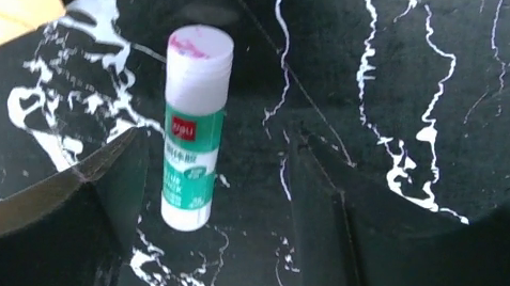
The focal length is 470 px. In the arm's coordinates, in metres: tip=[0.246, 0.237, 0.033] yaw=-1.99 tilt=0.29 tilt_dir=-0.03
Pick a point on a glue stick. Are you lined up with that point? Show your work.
Glue stick: pixel (199, 50)
Going straight down, the gripper lands at: (215, 134)
Offset right in the picture ≈ -0.004 m
Offset up in the picture ≈ 0.030 m
Picture right, in the arm's axes = (cos(yaw), sin(yaw)) = (cos(-1.99), sin(-1.99)) = (-0.407, -0.913)
Picture up, in the arm's axes = (-sin(yaw), cos(yaw)) = (0.913, -0.407)
Move = offset right × picture right + offset up × picture up = -0.004 × (-0.407, -0.913) + 0.030 × (0.913, -0.407) = (0.029, -0.009) m
Target = tip + move = (0.246, 0.237) + (0.029, -0.009) = (0.275, 0.228) m
Distance to move = √(0.029² + (-0.009)²) = 0.030 m
Lined up (within 0.02 m)? 0.030 ≥ 0.02, so no
